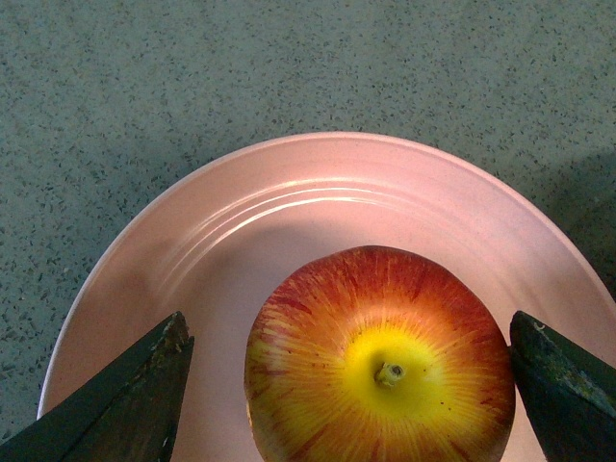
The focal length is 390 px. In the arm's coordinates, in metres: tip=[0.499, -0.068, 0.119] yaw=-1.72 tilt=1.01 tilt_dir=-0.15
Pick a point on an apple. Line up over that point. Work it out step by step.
Apple: pixel (377, 360)
Where the gripper would land: (341, 317)
Error right in the picture ≈ 0.007 m
Error up in the picture ≈ -0.012 m
Picture right, in the arm's axes = (cos(yaw), sin(yaw)) = (cos(-1.72), sin(-1.72)) = (-0.149, -0.989)
Picture up, in the arm's axes = (-sin(yaw), cos(yaw)) = (0.989, -0.149)
Move = error right × picture right + error up × picture up = 0.007 × (-0.149, -0.989) + (-0.012) × (0.989, -0.149) = (-0.013, -0.005) m
Target = tip + move = (0.499, -0.068) + (-0.013, -0.005) = (0.486, -0.073) m
Distance to move = √((-0.013)² + (-0.005)²) = 0.014 m
Lined up to begin with (within 0.02 m)? 0.014 < 0.02, so yes
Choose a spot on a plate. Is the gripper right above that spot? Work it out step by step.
Plate: pixel (283, 202)
Where the gripper would land: (341, 317)
Error right in the picture ≈ -0.020 m
Error up in the picture ≈ 0.064 m
Picture right, in the arm's axes = (cos(yaw), sin(yaw)) = (cos(-1.72), sin(-1.72)) = (-0.149, -0.989)
Picture up, in the arm's axes = (-sin(yaw), cos(yaw)) = (0.989, -0.149)
Move = error right × picture right + error up × picture up = -0.020 × (-0.149, -0.989) + 0.064 × (0.989, -0.149) = (0.066, 0.010) m
Target = tip + move = (0.499, -0.068) + (0.066, 0.010) = (0.565, -0.058) m
Distance to move = √(0.066² + 0.010²) = 0.067 m
Lined up (within 0.02 m)? 0.067 ≥ 0.02, so no
